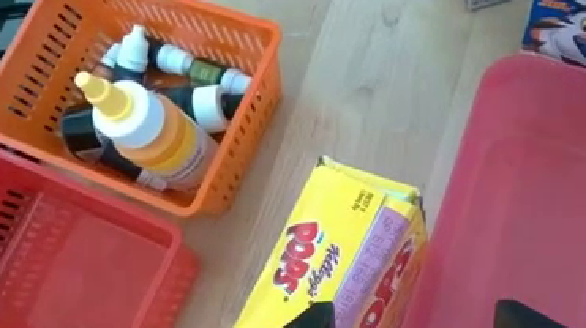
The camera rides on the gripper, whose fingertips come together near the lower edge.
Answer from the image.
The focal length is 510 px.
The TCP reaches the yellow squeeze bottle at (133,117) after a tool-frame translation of 0.110 m to the left, 0.026 m up and 0.126 m forward.
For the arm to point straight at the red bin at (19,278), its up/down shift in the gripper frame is 0.081 m down.
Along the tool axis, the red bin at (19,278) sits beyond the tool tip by 0.188 m.
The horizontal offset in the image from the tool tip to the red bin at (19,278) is 0.225 m to the left.
